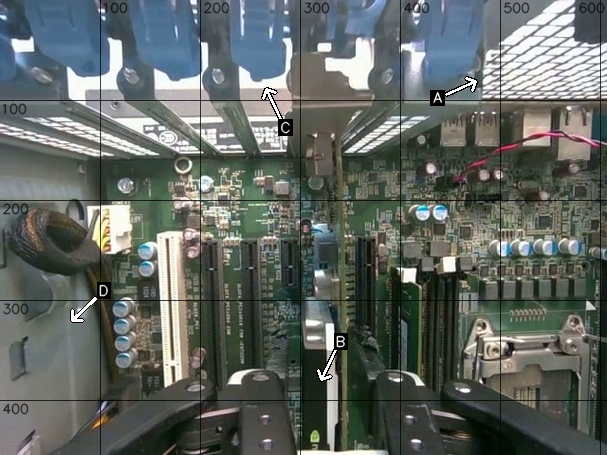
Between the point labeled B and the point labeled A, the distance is 10.6 cm.
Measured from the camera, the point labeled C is 20.1 cm away.
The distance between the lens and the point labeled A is 9.3 cm.
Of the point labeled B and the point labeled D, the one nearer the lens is the point labeled B.
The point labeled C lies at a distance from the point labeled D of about 15.1 cm.
